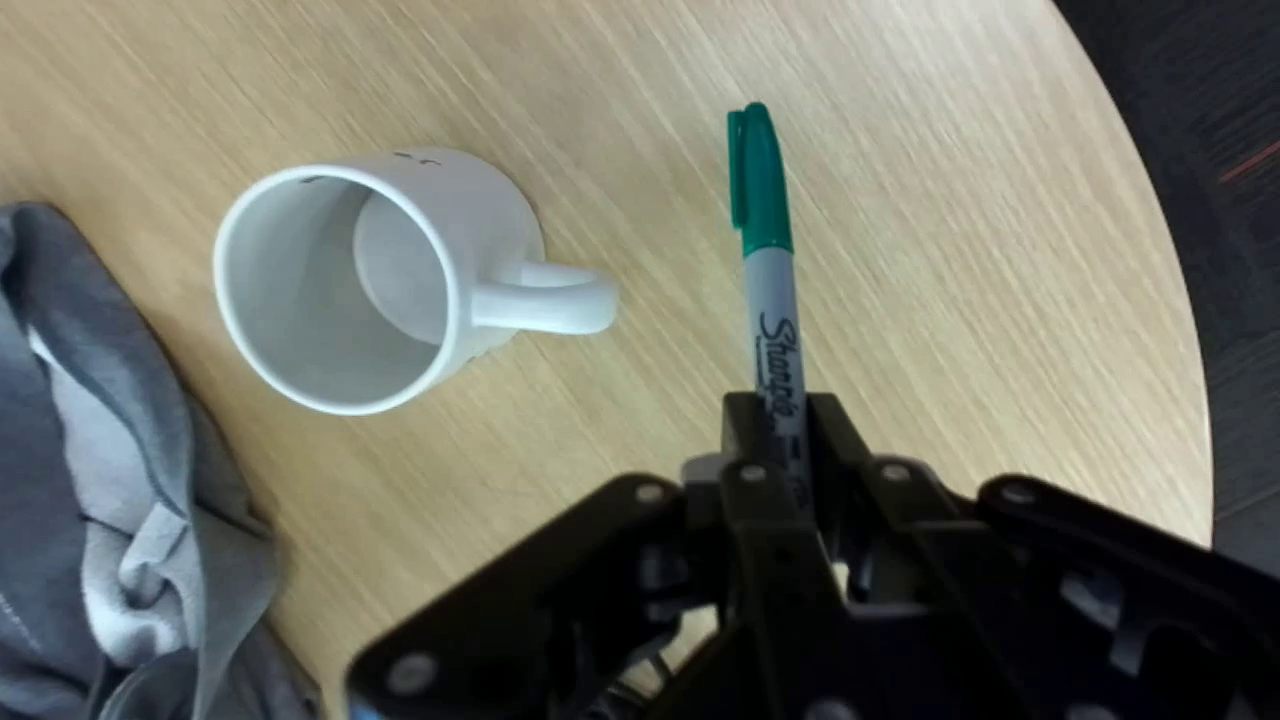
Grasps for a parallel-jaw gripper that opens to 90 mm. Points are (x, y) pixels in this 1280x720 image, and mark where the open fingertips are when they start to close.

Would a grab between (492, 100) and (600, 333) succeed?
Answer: No

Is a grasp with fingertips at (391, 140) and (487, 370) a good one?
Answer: Yes

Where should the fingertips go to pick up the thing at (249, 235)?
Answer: [[385, 142], [478, 373]]

